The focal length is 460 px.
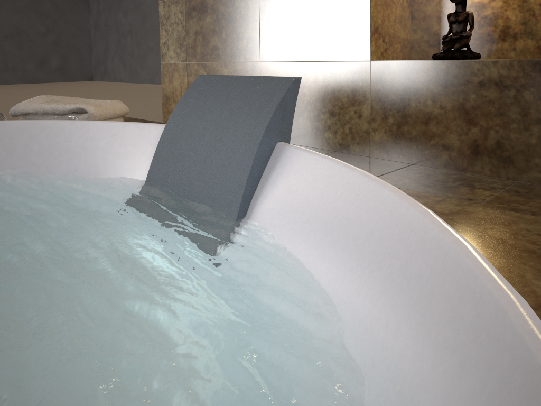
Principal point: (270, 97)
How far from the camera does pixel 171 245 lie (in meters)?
0.69

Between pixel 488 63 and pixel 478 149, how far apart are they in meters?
0.27

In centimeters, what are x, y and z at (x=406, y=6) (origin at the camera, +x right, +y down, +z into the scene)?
(54, -37, 182)

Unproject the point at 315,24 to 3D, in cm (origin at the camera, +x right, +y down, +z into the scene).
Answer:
(18, -30, 184)

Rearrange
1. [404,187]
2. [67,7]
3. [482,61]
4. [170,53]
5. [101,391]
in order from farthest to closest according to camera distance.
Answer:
1. [67,7]
2. [170,53]
3. [482,61]
4. [404,187]
5. [101,391]

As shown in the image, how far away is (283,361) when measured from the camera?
42 centimetres

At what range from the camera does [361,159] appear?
1.66m

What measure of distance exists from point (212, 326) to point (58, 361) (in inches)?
5.7

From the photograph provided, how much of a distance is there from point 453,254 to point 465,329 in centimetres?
8

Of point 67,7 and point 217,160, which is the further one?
point 67,7

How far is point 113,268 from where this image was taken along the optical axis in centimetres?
61

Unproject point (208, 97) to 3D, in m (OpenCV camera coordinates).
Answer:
(-0.14, 0.00, 1.04)

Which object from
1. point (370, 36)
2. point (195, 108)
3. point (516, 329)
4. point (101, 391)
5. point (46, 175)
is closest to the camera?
point (516, 329)

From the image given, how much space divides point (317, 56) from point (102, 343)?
1.49 m

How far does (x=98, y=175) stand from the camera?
3.70 ft

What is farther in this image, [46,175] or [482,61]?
[482,61]

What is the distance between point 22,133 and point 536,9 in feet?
5.35

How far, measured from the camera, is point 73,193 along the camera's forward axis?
3.24 feet

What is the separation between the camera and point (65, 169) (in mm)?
1161

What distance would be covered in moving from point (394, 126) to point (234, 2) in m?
1.00

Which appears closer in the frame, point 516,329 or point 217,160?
point 516,329

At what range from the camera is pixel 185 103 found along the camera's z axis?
3.51 ft

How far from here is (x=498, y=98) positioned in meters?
1.36
